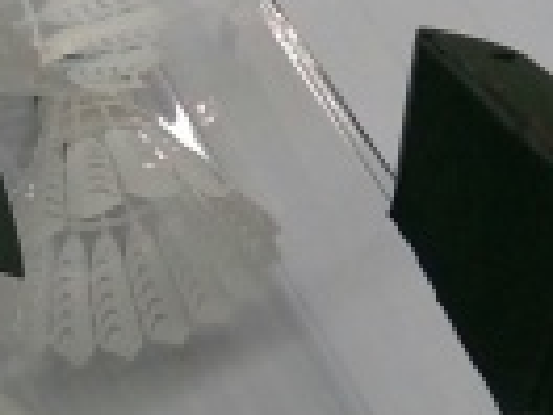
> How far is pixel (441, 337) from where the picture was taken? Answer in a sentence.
The z-distance from the camera to pixel (441, 337) is 245 mm.
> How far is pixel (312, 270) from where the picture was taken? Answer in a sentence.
The z-distance from the camera to pixel (312, 270) is 244 mm.
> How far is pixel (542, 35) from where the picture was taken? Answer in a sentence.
The z-distance from the camera to pixel (542, 35) is 289 mm.
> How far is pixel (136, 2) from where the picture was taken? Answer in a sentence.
The z-distance from the camera to pixel (136, 2) is 218 mm.
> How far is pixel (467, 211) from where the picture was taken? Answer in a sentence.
The z-distance from the camera to pixel (467, 211) is 101 mm.
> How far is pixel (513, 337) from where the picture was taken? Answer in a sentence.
The z-distance from the camera to pixel (513, 337) is 94 mm.
